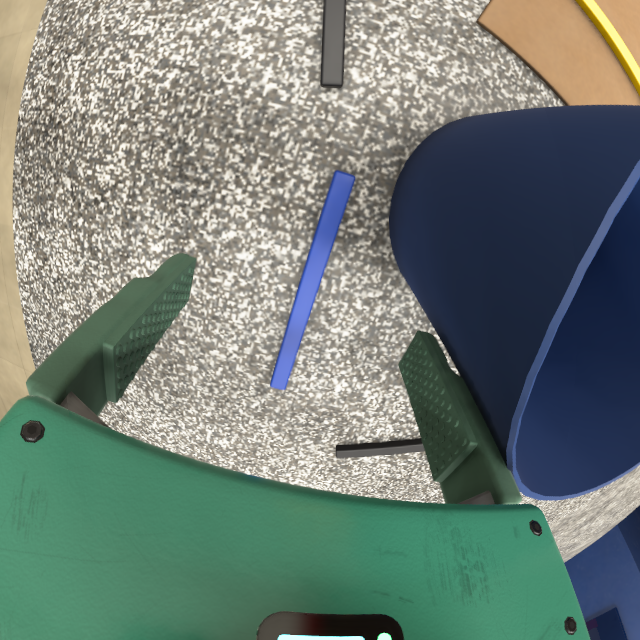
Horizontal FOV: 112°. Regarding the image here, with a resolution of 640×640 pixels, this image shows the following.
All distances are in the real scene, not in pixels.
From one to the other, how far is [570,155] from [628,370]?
159mm

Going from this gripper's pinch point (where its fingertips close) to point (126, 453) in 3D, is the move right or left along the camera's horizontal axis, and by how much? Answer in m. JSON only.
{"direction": "left", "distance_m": 0.021}

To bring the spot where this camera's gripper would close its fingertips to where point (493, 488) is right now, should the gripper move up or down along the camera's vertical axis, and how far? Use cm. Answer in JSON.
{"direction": "down", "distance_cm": 5.0}

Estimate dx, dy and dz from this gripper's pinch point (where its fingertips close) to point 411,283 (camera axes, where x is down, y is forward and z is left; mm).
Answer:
(-19, 37, -60)

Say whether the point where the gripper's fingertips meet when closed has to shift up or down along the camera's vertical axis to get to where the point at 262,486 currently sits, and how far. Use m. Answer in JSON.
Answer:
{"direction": "down", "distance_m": 0.027}

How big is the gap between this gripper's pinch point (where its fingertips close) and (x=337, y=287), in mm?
96

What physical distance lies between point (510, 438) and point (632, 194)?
0.589ft

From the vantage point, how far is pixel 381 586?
0.113ft

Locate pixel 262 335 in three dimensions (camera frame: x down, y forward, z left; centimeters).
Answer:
(1.2, 25.8, 4.6)

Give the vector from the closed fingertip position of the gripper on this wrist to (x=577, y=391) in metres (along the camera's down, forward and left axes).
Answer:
(0.046, 0.007, -0.163)

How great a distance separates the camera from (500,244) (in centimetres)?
8.0

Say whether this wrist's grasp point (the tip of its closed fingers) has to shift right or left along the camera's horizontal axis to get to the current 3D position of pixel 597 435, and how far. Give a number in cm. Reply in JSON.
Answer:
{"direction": "right", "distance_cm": 15.6}

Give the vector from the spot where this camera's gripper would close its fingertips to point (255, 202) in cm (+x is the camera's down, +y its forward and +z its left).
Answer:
(-7.7, 6.1, 3.6)

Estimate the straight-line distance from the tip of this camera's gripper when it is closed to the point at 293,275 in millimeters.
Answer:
93

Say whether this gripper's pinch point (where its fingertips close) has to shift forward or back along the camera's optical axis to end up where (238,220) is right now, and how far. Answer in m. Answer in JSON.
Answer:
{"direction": "forward", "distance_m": 0.067}

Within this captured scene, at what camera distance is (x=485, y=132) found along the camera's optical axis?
0.112 metres

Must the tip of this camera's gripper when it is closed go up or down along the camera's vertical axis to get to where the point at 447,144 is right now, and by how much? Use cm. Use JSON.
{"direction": "up", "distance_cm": 8.7}

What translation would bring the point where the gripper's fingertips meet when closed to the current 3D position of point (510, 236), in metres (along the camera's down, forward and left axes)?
(-0.020, -0.070, -0.058)

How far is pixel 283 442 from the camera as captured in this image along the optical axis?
1.056ft

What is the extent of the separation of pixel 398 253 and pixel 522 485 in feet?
0.496
